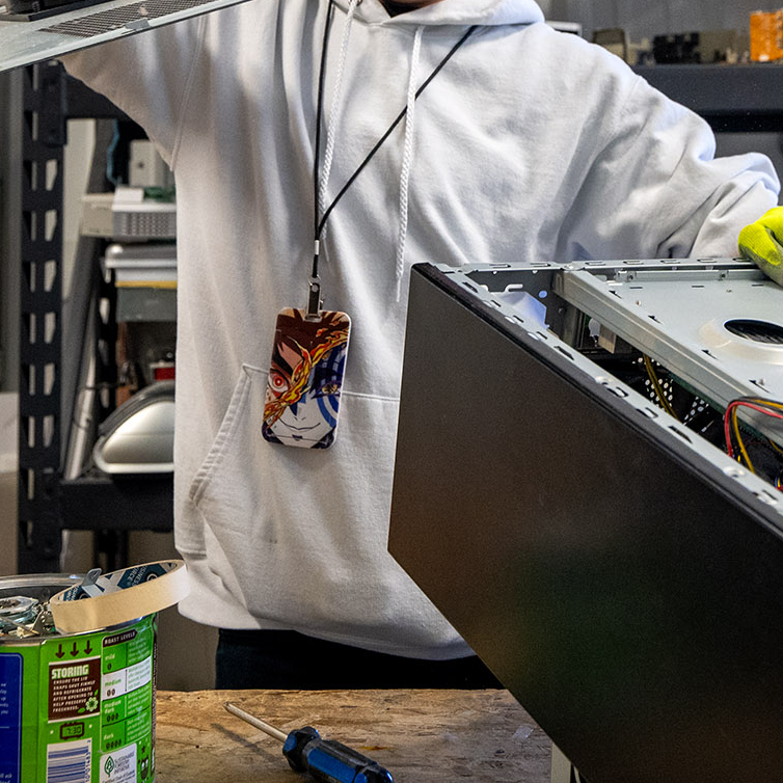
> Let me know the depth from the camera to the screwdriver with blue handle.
38 inches or so.
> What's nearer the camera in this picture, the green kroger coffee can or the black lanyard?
The green kroger coffee can is in front.
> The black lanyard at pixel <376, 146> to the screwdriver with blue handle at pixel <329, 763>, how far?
~25 inches
